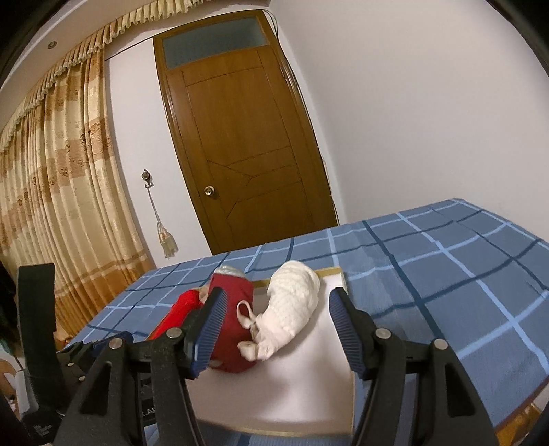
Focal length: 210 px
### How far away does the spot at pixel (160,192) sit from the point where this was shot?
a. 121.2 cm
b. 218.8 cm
a

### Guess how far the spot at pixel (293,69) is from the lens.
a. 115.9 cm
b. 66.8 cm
a

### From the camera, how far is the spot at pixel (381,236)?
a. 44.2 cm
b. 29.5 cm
a

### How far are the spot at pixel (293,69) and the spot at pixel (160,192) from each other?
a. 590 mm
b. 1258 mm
b

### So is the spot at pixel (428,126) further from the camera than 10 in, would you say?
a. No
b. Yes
b

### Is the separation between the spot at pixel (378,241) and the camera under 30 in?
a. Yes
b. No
a

